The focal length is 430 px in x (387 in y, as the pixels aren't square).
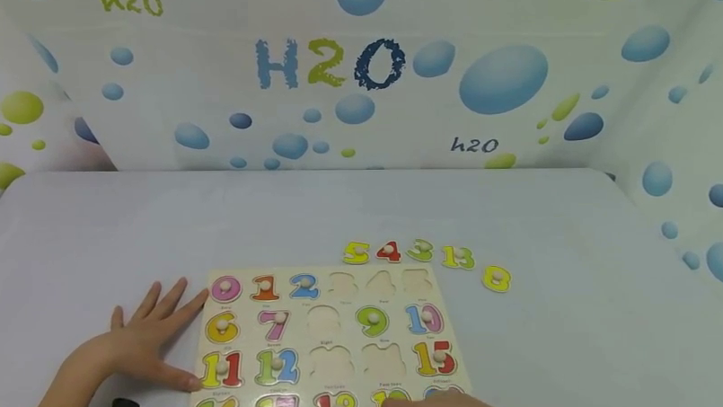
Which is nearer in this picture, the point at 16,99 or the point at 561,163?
the point at 16,99

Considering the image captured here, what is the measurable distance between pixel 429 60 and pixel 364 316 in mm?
379

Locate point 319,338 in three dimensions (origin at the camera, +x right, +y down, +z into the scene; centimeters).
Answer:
(-5.0, 17.2, 51.4)

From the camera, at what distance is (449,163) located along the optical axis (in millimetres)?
768

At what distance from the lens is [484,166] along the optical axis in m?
0.794

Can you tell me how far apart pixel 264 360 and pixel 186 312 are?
0.358ft

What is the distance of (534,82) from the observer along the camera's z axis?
64.0 centimetres

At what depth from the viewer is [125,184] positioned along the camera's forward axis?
2.167ft

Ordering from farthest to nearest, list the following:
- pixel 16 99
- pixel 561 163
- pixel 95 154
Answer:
pixel 561 163, pixel 95 154, pixel 16 99

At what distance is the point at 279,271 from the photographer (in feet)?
1.875

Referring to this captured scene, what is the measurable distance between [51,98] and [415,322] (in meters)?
0.630

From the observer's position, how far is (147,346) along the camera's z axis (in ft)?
1.407

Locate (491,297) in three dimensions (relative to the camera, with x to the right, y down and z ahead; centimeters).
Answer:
(16.4, 13.1, 58.7)

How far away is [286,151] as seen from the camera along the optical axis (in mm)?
695

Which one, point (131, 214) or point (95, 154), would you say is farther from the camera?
point (95, 154)

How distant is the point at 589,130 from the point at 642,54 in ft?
0.530

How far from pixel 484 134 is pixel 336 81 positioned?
0.939 feet

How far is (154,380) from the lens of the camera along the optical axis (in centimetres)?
42.5

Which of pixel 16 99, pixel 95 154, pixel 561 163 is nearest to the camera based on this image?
pixel 16 99

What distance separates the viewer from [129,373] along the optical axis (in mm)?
408

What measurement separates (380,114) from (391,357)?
367mm

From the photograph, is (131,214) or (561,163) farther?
(561,163)

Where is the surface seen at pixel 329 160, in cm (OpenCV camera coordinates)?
(-5.4, -8.0, 72.2)
